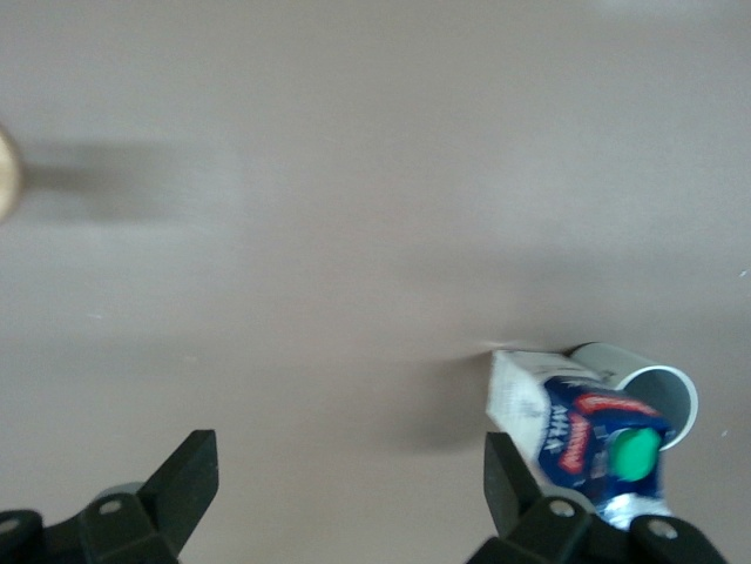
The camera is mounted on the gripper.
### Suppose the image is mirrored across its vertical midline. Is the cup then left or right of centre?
Left

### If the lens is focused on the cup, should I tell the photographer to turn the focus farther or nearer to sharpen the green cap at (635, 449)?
Nearer

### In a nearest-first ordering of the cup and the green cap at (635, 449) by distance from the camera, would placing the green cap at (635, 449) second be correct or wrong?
Wrong

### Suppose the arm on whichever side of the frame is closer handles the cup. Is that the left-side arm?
No

